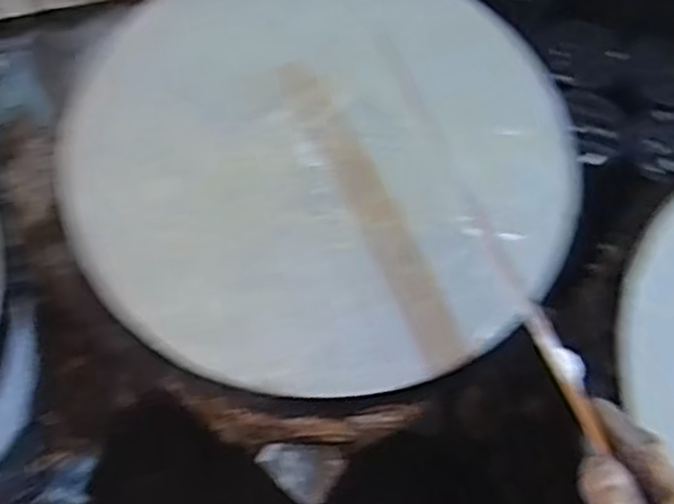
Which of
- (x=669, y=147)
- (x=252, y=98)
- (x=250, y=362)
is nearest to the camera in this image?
(x=250, y=362)

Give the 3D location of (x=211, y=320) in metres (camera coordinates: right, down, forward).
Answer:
(-0.087, 0.047, 0.527)

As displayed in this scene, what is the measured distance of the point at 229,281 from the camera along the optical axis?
1.764ft

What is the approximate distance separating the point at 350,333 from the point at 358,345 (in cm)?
1.0

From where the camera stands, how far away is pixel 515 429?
934 millimetres

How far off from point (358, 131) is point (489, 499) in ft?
1.874

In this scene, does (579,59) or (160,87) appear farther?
(579,59)

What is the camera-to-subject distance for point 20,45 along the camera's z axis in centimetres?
115.4

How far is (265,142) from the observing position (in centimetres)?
57.6

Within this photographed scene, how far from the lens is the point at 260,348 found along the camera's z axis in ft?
1.733

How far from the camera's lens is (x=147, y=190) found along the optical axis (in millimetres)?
553

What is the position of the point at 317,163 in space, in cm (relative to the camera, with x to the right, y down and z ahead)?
(-1.5, -6.7, 57.1)

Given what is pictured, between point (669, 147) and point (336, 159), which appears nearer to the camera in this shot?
point (336, 159)

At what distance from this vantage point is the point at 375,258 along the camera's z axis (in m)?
0.551

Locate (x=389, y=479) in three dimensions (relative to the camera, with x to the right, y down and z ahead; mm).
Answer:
(68, 295, 1001)

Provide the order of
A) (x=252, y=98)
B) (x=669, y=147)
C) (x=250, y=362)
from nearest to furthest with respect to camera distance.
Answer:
1. (x=250, y=362)
2. (x=252, y=98)
3. (x=669, y=147)

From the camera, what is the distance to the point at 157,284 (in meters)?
0.529

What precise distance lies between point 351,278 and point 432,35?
20.2cm

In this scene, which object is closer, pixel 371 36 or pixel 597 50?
pixel 371 36

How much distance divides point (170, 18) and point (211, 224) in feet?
0.614

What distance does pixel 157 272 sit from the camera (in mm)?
533

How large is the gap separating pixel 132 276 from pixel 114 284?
0.53 inches

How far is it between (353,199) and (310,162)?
44 mm
